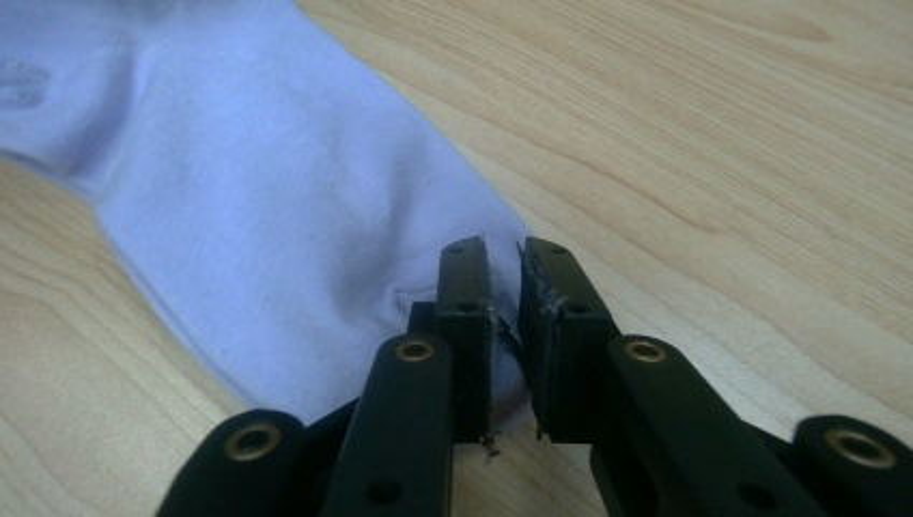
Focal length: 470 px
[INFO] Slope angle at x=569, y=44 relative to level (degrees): 0
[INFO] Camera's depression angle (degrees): 67
